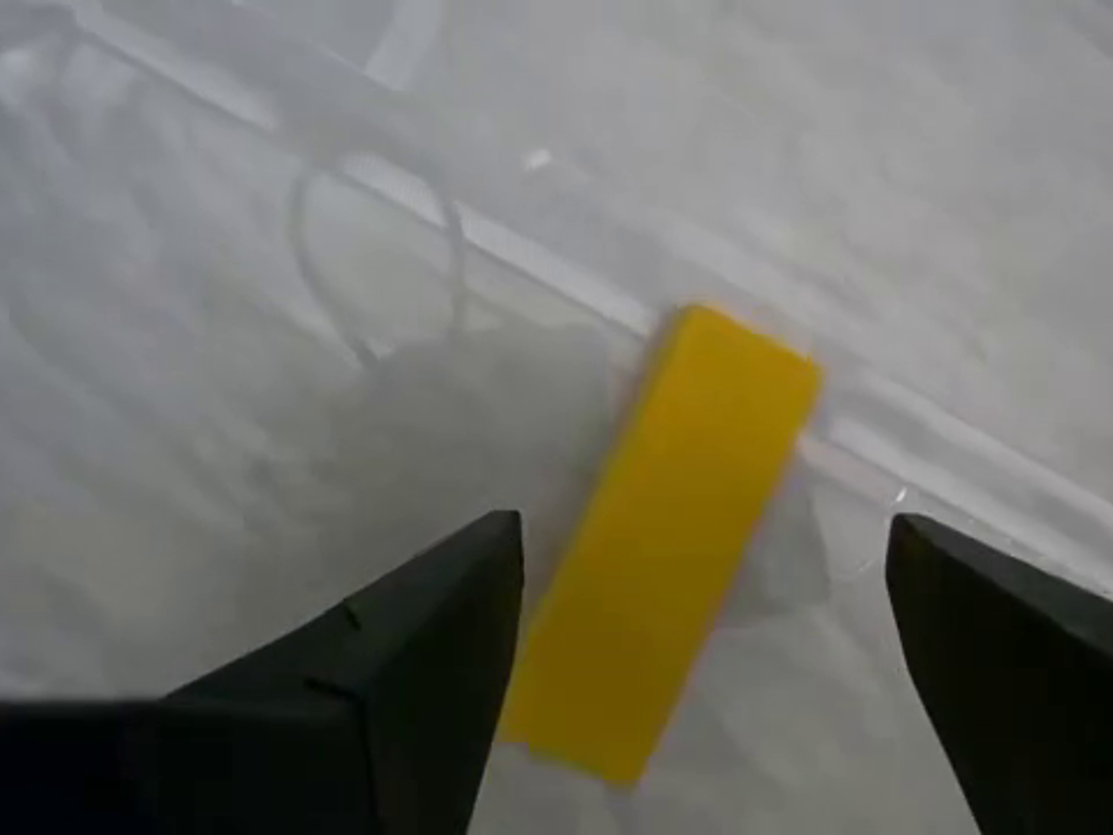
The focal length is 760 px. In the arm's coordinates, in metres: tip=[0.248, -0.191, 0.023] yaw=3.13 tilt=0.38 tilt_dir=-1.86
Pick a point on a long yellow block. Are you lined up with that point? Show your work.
Long yellow block: pixel (652, 557)
Going straight down, the gripper lands at: (692, 532)
Offset right in the picture ~ -0.007 m
Offset up in the picture ~ -0.004 m
Picture right, in the arm's axes = (cos(yaw), sin(yaw)) = (cos(3.13), sin(3.13)) = (-1.000, 0.012)
Picture up, in the arm's axes = (-sin(yaw), cos(yaw)) = (-0.012, -1.000)
Move = offset right * picture right + offset up * picture up = -0.007 * (-1.000, 0.012) + (-0.004) * (-0.012, -1.000) = (0.007, 0.004) m
Goal = tip + move = (0.248, -0.191) + (0.007, 0.004) = (0.255, -0.187) m
Length of the move = sqrt(0.007**2 + 0.004**2) = 0.008 m
Lined up (within 0.02 m)? 0.008 < 0.02, so yes
